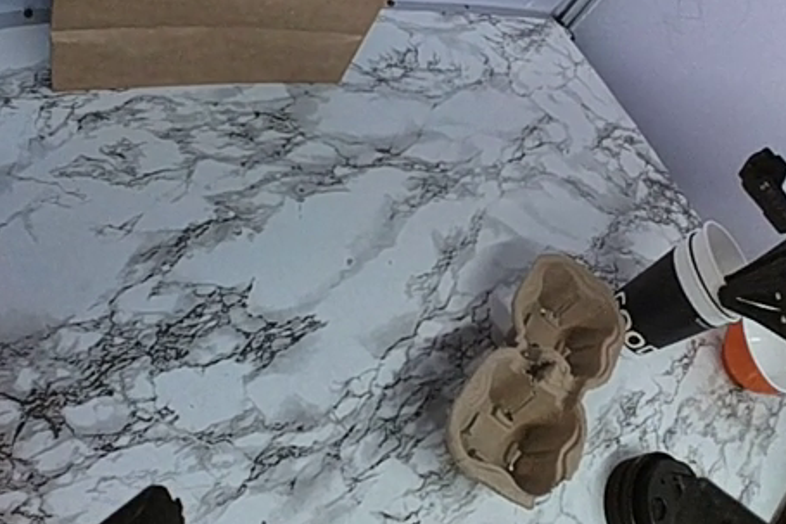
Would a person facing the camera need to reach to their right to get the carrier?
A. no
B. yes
A.
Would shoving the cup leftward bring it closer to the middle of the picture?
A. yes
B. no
A.
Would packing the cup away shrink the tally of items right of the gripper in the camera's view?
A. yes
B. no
A.
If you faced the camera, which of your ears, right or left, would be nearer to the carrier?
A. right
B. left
B.
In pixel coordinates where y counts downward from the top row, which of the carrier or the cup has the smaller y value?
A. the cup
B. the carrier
A.
